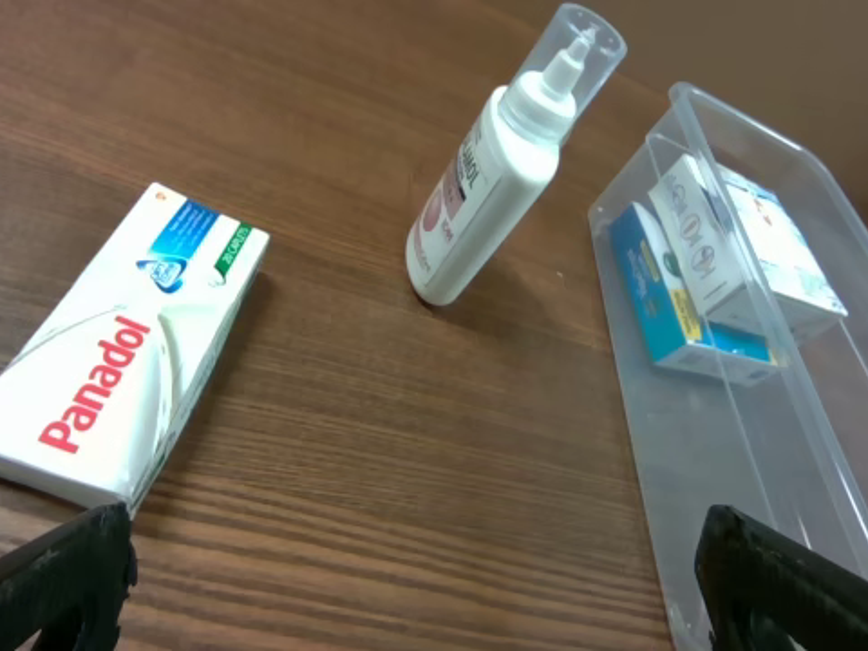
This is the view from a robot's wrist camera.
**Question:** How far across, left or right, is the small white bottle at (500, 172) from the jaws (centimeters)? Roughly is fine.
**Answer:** right 3 cm

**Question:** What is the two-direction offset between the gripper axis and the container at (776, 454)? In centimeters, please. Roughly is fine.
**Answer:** right 14 cm, down 7 cm

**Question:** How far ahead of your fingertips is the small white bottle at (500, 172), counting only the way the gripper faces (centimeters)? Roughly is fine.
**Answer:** 17 cm

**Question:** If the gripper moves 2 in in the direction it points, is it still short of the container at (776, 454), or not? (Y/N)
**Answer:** Y

